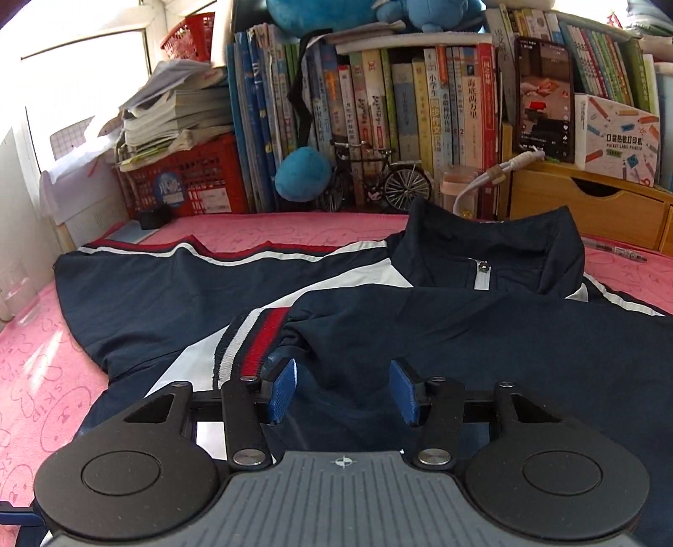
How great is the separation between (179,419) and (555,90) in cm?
46.0

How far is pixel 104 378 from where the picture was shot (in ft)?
0.706

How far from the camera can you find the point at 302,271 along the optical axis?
0.966ft

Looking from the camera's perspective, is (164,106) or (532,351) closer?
(532,351)

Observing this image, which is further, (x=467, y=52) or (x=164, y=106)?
(x=164, y=106)

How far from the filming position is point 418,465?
0.056 m

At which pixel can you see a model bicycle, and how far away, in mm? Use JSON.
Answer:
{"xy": [387, 177], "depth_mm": 400}

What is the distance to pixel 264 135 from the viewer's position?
0.398 metres

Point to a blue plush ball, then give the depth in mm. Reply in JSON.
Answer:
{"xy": [303, 173], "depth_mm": 384}

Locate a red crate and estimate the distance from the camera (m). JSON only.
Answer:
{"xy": [189, 177], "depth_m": 0.472}

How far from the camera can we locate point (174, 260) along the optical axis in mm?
349

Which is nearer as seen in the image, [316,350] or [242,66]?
[316,350]

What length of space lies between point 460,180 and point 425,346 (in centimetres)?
25.7

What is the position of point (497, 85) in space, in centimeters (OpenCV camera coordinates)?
(17.8, -23.6, 27.6)

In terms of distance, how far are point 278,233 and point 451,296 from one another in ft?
0.891

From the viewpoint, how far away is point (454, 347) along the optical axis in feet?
0.589

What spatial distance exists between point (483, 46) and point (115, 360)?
18.81 inches

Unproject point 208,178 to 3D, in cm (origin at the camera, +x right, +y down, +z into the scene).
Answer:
(-21.9, -18.3, 45.8)

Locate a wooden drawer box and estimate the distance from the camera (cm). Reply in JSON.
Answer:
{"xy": [589, 206], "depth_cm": 28.8}

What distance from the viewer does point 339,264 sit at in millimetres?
296

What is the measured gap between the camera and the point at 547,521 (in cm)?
3.3
